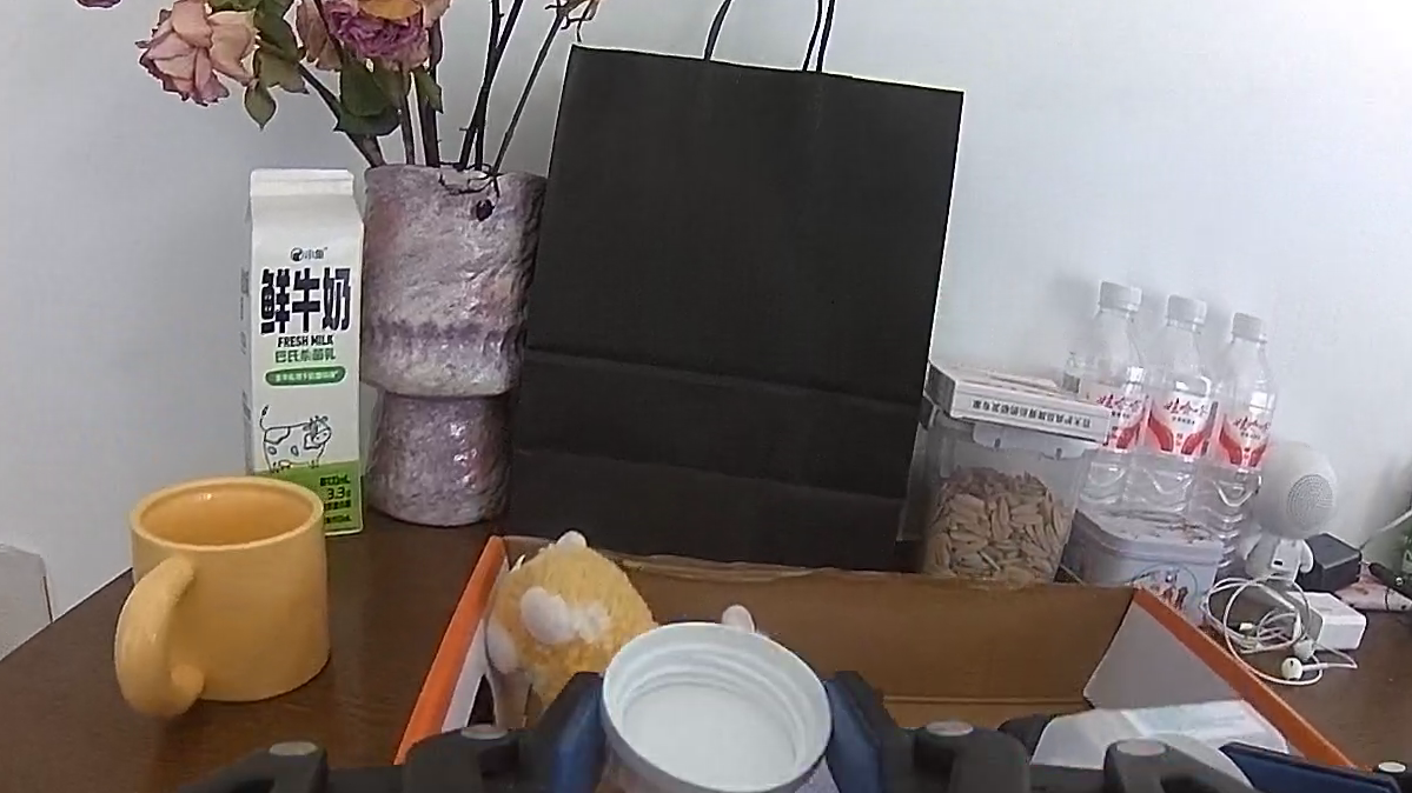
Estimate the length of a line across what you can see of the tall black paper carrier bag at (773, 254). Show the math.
Actual span ~ 25.0 cm
Edges: (542, 221), (938, 279)
Span in pixels = sqrt((938 - 542)**2 + (279 - 221)**2) = 400 px
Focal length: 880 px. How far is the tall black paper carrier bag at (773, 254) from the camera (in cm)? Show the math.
Depth = focal length * actual span / span in pixels = 880 * 25.0 / 400 = 55.0 cm
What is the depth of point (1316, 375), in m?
0.646
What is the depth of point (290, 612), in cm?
35.3
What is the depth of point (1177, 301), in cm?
61.0
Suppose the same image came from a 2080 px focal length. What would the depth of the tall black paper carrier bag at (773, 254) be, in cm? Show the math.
Depth = focal length * actual span / span in pixels = 2080 * 25.0 / 400 = 130.0 cm
